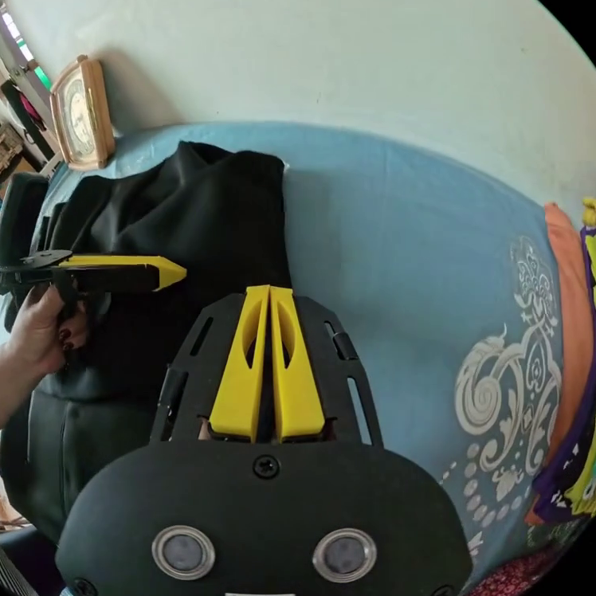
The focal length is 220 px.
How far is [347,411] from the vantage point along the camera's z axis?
6.5 cm

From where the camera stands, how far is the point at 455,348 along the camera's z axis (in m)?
0.205

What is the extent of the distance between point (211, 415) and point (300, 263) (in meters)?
0.210

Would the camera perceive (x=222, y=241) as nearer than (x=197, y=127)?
Yes

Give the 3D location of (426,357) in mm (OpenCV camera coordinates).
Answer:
(133, 60, 207)

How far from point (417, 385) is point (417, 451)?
2.65 inches

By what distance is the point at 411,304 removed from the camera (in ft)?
0.742

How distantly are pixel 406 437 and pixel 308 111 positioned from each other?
1.738 feet

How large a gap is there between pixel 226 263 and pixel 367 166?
0.255 meters

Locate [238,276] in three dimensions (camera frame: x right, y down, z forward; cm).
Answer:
(-5.6, -2.0, 20.6)

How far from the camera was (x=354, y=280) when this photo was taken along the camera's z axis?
0.789 feet

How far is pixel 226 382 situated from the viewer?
0.068m

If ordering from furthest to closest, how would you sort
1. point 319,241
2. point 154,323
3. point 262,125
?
point 262,125 → point 319,241 → point 154,323

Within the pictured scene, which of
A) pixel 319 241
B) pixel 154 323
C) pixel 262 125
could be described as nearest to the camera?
pixel 154 323

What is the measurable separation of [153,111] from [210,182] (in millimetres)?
529

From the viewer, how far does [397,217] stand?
262 millimetres

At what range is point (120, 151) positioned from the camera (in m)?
0.447

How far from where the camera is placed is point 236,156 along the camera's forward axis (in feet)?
0.811

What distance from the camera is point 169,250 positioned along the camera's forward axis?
0.214 meters

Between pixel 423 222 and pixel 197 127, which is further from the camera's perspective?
pixel 197 127

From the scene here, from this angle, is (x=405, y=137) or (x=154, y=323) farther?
(x=405, y=137)

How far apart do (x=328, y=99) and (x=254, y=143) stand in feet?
0.541

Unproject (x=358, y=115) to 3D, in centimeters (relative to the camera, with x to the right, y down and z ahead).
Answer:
(12.1, -32.9, 32.2)
